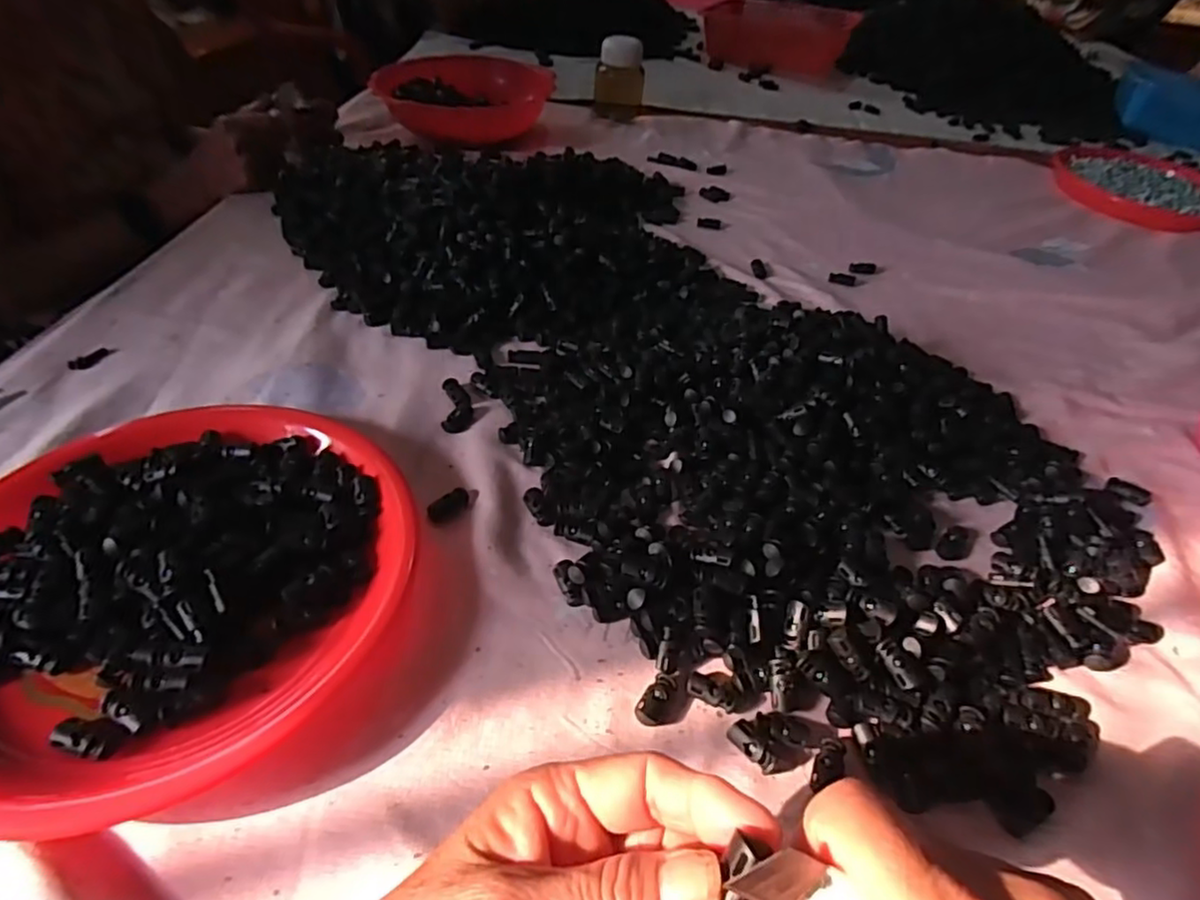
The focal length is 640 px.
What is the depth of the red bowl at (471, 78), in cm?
89.2
